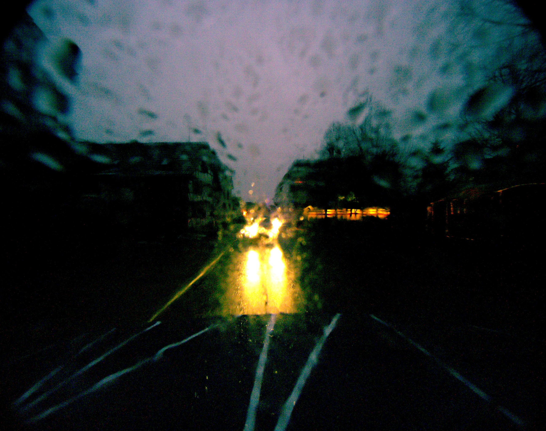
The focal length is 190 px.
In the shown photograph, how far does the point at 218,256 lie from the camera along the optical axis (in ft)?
26.6

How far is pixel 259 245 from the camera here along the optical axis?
36.9ft

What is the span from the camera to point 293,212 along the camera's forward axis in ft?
134

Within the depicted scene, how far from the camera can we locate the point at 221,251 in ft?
30.6

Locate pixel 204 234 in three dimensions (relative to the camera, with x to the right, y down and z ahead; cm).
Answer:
(-544, 133, 1486)

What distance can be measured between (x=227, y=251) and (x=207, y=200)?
495 inches

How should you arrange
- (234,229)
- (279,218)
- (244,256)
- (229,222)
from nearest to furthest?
1. (244,256)
2. (234,229)
3. (229,222)
4. (279,218)

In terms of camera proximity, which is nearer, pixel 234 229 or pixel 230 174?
pixel 234 229

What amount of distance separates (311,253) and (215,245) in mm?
5761

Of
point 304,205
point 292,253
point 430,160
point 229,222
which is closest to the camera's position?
point 292,253

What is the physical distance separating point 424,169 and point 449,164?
2861 mm

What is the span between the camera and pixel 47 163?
6.32 metres

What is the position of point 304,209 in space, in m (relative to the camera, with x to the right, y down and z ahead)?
(6.39, -1.73, 40.53)

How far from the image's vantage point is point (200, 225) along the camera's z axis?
1845 centimetres

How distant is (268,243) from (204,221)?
10399 millimetres

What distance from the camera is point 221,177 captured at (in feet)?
83.1

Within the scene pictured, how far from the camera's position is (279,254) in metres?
8.43

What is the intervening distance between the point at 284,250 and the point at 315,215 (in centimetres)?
3263

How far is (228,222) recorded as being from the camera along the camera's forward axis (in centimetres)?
2850

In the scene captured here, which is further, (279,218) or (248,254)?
(279,218)

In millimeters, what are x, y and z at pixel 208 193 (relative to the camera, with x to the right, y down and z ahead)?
(-7156, -2678, 20895)

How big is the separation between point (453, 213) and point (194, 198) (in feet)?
58.1

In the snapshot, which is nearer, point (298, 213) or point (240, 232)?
point (240, 232)
